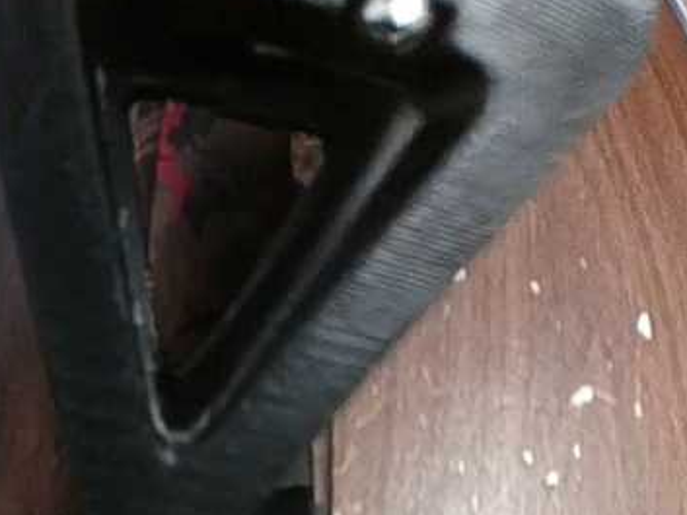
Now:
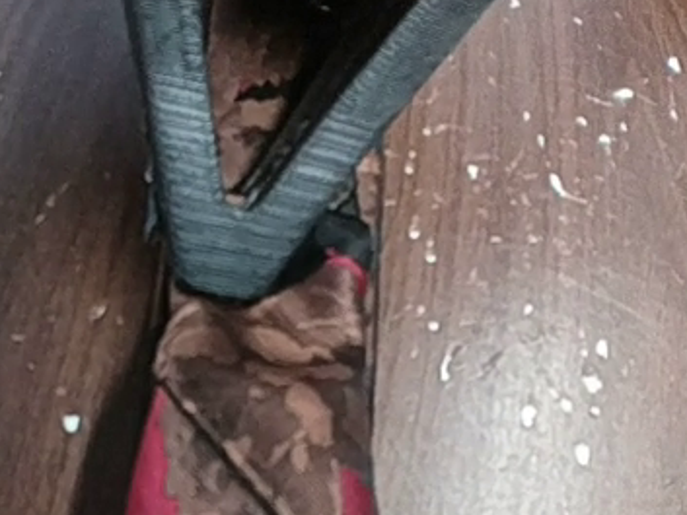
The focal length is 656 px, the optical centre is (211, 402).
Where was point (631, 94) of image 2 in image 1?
[590, 398]
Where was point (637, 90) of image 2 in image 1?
[597, 389]
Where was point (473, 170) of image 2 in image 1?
out of view
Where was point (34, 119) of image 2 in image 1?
out of view
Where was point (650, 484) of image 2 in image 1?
out of view
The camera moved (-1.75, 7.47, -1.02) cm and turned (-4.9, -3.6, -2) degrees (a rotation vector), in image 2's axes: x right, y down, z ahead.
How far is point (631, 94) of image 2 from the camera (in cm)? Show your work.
In image 1: (590, 398)
Lens distortion: too large to triangulate
Depth ≈ 13.9 cm
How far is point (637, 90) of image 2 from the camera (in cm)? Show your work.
In image 1: (597, 389)
Lens distortion: too large to triangulate
Depth ≈ 14.0 cm
